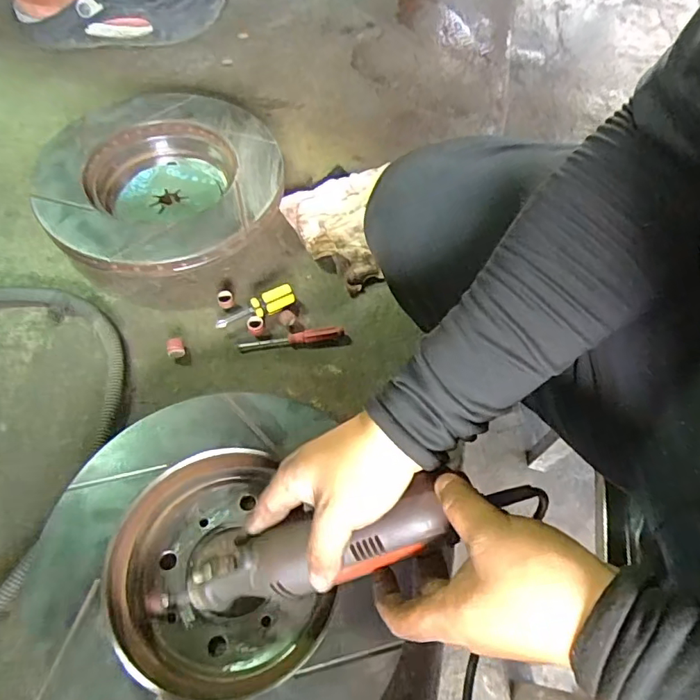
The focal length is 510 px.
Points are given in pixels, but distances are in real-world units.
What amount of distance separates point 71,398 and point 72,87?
0.47m

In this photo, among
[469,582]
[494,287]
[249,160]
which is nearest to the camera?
[469,582]

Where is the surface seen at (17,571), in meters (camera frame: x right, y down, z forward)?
(-0.248, 0.165, 0.377)

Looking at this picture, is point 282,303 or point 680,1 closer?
point 282,303

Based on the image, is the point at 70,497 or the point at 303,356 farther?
the point at 303,356

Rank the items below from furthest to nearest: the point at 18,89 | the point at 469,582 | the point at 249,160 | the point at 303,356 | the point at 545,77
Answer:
the point at 545,77 > the point at 18,89 > the point at 249,160 > the point at 303,356 > the point at 469,582

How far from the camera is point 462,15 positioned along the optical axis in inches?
32.09

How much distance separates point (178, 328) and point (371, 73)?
473 millimetres

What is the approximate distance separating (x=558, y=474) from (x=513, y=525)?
0.50m

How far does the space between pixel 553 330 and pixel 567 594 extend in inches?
5.19

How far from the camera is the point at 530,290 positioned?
0.28 metres

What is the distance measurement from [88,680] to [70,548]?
3.28 inches

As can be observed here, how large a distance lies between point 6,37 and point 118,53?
177mm

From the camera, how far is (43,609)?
33.1cm

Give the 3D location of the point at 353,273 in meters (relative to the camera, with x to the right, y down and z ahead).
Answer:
(0.004, -0.080, 0.527)

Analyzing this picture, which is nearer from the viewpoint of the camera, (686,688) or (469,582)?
(686,688)

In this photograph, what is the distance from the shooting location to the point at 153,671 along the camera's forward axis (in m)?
0.32

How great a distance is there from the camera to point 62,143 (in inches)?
22.18

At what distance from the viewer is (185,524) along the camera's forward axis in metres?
0.40

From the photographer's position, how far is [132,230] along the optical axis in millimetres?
497

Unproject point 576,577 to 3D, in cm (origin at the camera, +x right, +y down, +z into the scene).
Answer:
(9.5, 9.6, 21.3)

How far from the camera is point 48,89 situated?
26.98 inches

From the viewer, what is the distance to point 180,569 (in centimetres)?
38.2
